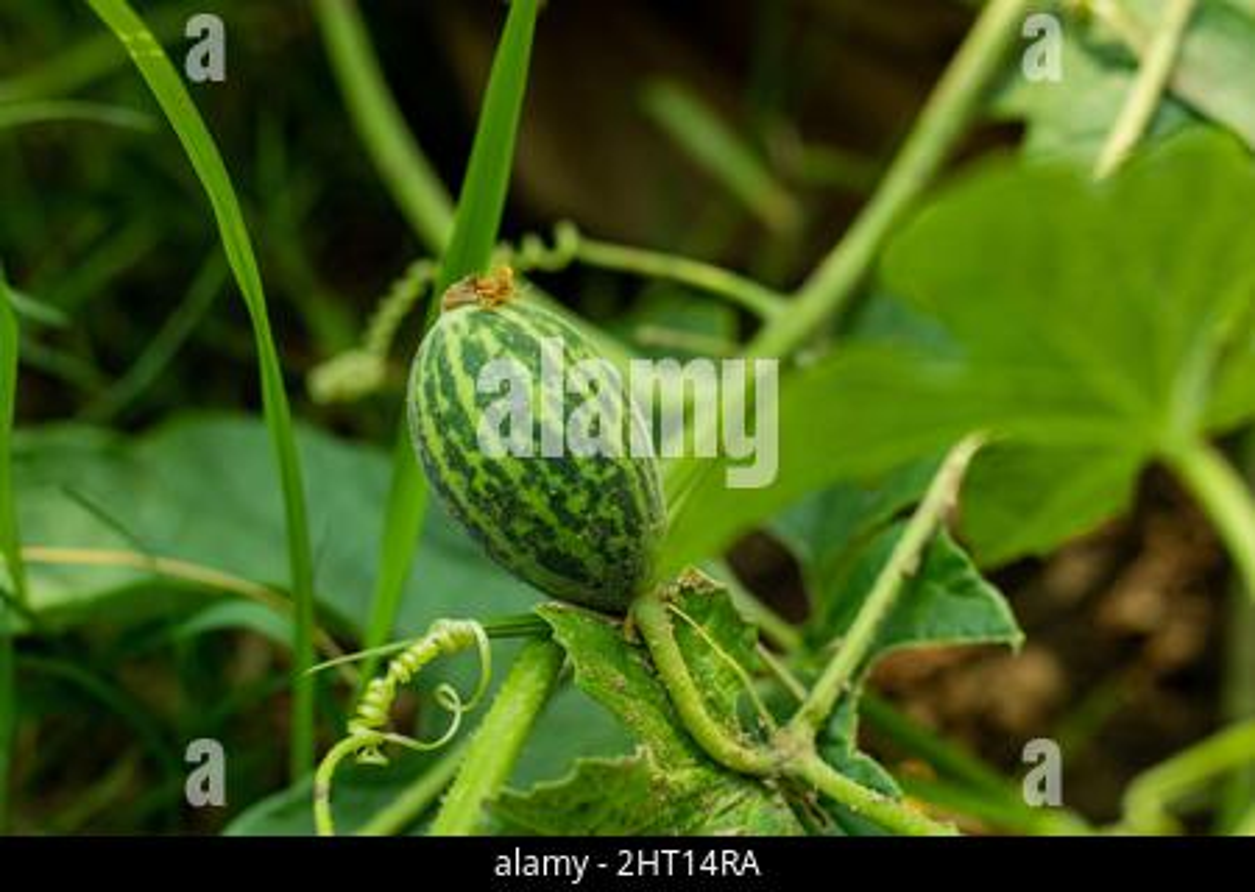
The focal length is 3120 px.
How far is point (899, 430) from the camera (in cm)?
44.5
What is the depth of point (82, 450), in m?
0.627
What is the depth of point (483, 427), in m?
0.453
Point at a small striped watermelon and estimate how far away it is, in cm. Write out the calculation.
Pixel: (536, 447)
Opposite edges: (447, 294), (626, 609)
Size in pixels = √((626 − 447)² + (609 − 294)²) = 362 px
True size ≈ 5.3 cm
Depth = focal length × true size / size in pixels = 3120 × 5.3 / 362 = 45.7 cm
